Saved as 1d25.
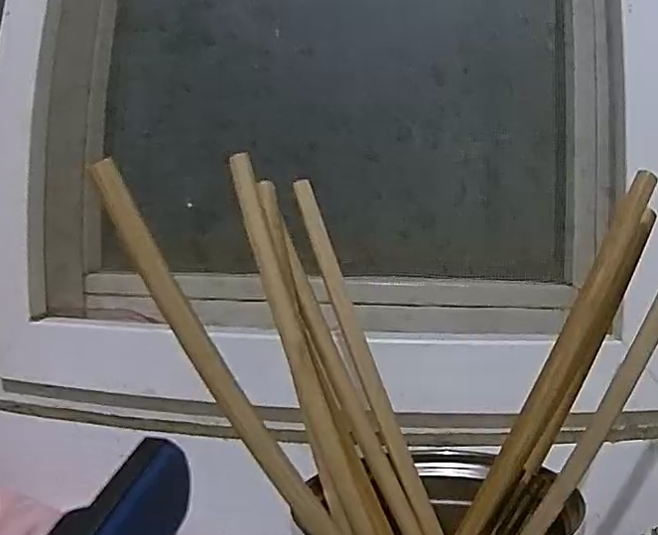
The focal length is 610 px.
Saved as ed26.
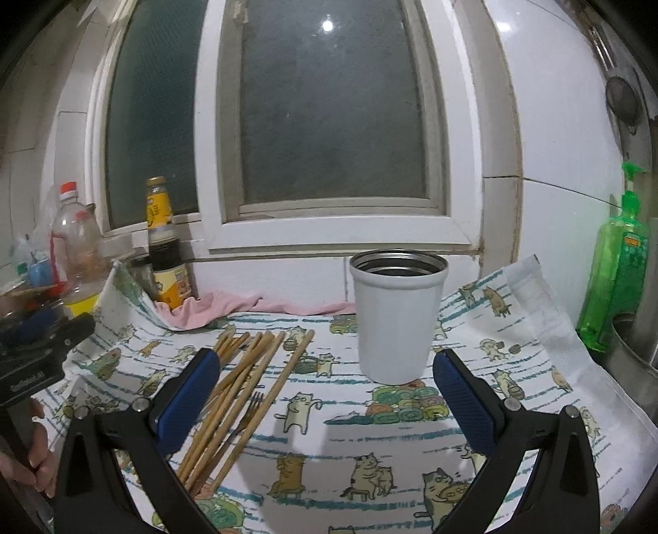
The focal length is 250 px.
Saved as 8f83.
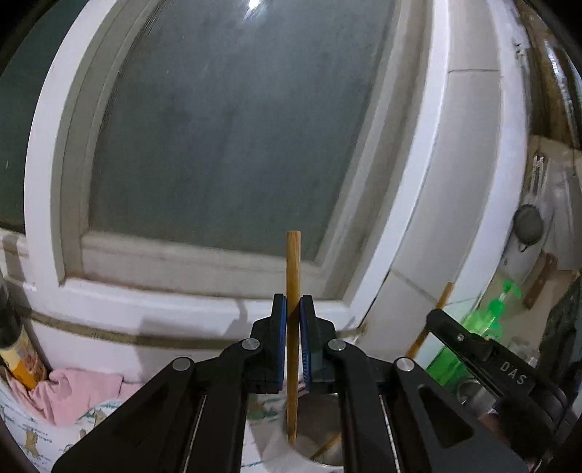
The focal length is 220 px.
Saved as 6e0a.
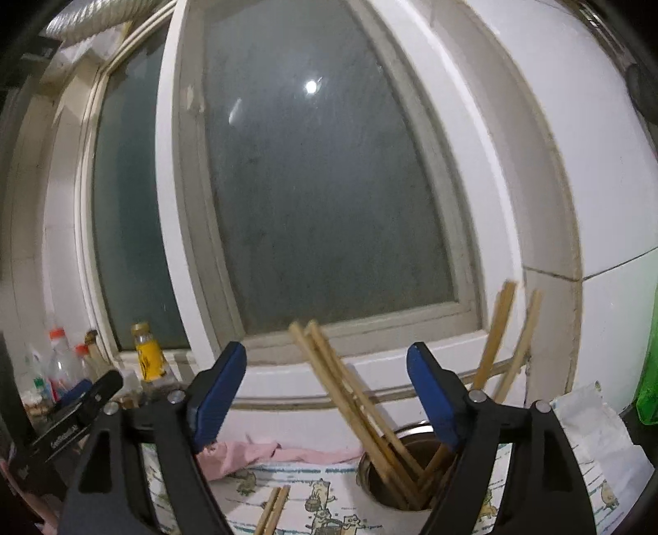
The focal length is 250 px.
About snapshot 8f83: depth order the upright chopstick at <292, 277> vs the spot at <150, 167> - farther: spot at <150, 167>
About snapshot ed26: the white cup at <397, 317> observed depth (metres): 0.19
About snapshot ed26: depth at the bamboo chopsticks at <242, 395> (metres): 0.21
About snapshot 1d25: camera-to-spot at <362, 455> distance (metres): 0.20
